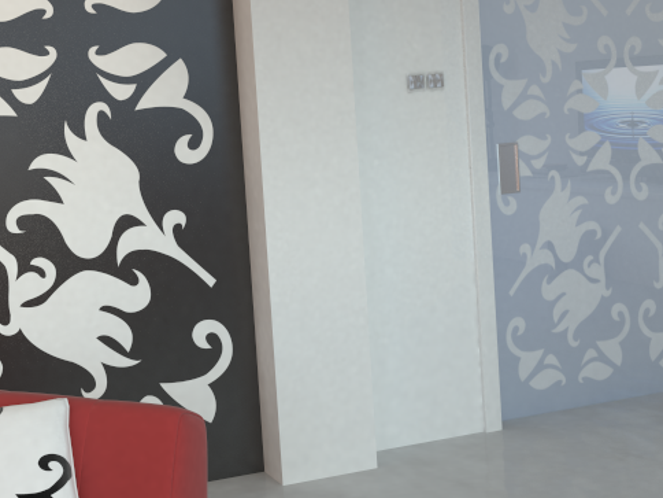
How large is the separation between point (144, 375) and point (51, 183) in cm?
82

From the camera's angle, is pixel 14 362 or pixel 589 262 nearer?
pixel 14 362

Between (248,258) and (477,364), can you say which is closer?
(248,258)

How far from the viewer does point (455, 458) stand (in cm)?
493

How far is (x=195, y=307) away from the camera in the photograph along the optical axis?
4.71m

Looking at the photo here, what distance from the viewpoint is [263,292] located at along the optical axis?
4.68 m

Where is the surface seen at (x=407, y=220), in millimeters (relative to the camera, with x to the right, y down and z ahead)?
(312, -121, 5040)

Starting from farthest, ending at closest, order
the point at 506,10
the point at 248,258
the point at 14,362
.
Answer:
the point at 506,10 > the point at 248,258 > the point at 14,362

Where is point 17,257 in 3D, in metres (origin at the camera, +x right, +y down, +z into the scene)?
(-1.15, 0.03, 4.41)

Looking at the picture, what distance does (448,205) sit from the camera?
5.11 meters

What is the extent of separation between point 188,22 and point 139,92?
332mm

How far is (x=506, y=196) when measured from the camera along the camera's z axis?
5.32 meters

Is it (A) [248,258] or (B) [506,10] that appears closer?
(A) [248,258]

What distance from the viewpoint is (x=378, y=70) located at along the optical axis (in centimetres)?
492

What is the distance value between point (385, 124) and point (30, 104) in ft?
4.74

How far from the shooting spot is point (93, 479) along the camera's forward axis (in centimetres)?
322

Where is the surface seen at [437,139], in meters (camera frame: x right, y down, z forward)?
(0.44, -0.46, 5.06)

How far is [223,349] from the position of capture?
15.7 ft

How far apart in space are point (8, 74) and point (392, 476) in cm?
210

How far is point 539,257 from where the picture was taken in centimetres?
542

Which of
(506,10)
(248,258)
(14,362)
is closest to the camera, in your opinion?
(14,362)

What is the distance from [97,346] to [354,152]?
1.22 metres

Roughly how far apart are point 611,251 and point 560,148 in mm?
540
